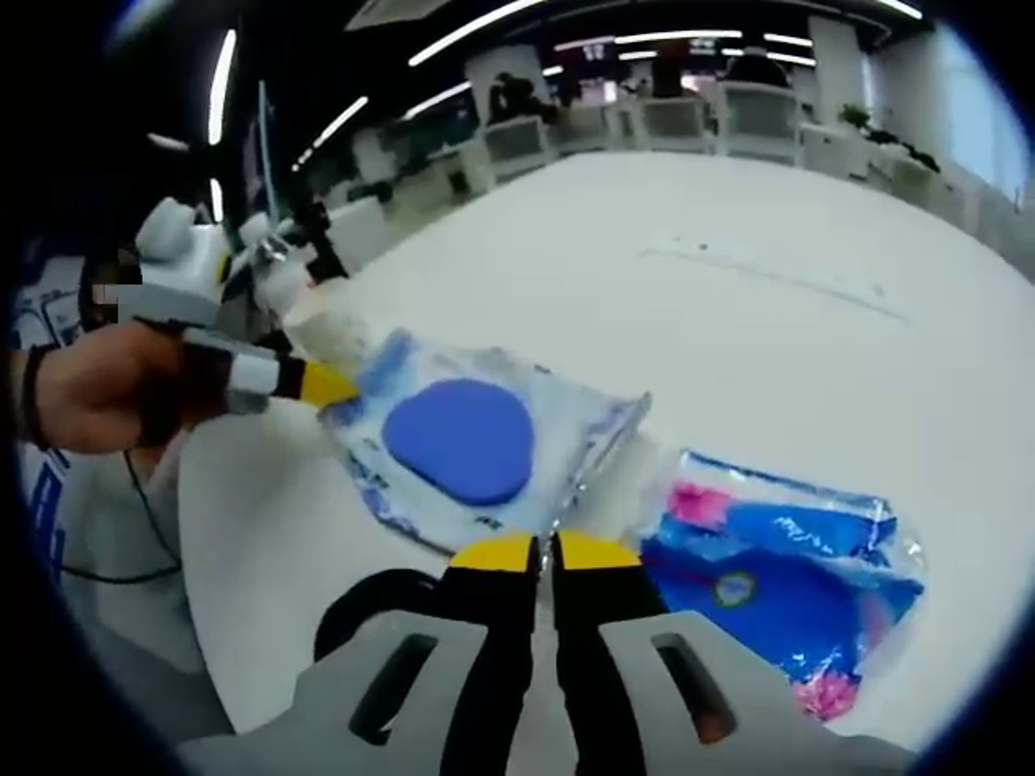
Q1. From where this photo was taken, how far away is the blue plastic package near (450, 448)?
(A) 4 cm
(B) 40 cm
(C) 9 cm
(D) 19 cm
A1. D

